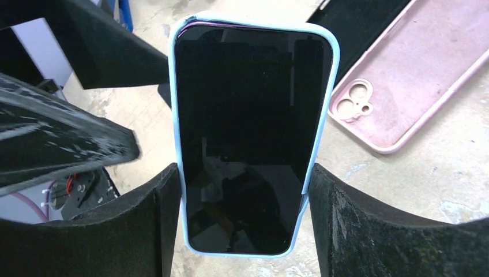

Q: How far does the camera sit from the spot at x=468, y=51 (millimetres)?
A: 192 mm
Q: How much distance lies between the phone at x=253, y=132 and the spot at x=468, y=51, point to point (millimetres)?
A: 193 mm
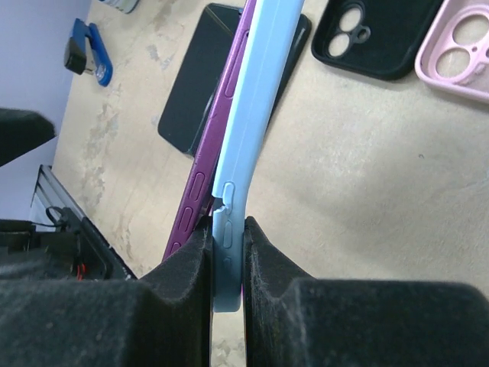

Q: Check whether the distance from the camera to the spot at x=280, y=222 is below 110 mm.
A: no
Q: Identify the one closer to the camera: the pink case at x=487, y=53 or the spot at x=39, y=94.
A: the pink case at x=487, y=53
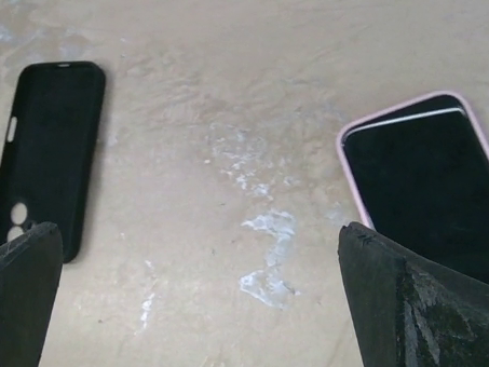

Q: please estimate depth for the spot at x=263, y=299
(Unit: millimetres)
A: 287 mm
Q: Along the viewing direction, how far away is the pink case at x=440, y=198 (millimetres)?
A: 263 mm
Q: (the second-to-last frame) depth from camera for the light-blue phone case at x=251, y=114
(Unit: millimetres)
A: 99 mm
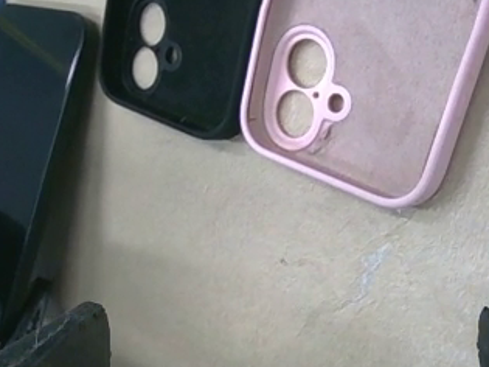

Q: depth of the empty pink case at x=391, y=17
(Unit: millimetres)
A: 215 mm
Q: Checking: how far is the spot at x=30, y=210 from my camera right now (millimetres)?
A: 326 mm
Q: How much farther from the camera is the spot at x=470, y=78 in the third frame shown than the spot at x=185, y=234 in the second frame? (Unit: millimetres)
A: 160 mm
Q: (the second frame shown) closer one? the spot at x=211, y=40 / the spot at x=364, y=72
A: the spot at x=364, y=72
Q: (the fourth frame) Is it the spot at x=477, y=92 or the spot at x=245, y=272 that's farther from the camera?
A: the spot at x=245, y=272
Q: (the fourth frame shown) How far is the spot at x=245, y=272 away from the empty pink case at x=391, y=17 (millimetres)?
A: 106 mm
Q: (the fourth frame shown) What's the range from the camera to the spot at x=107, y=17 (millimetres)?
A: 285 mm
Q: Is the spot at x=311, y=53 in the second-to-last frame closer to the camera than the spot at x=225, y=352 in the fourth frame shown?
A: no
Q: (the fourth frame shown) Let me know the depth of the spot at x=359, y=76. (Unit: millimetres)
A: 223 mm
